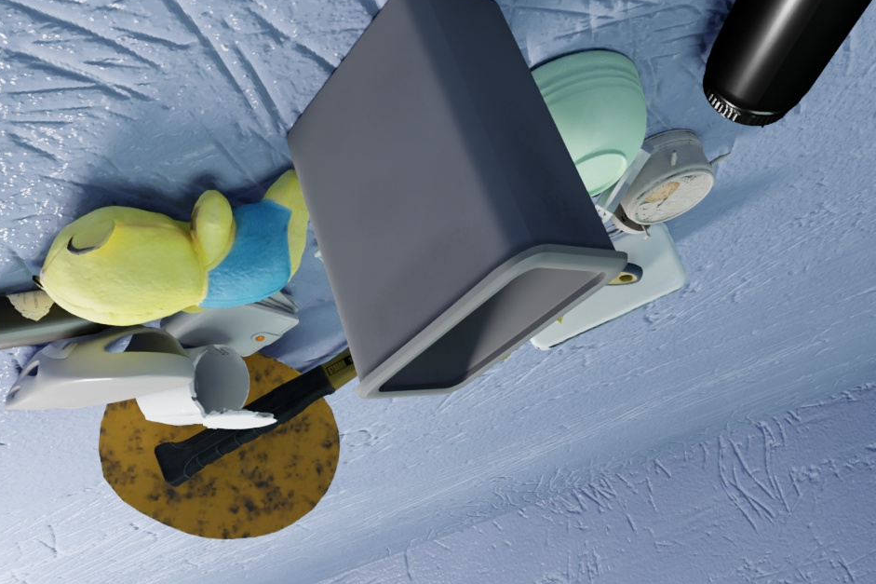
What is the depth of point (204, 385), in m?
0.797
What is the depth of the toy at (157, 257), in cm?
69.6
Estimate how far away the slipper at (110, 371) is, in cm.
81.9
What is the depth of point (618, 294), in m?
1.027
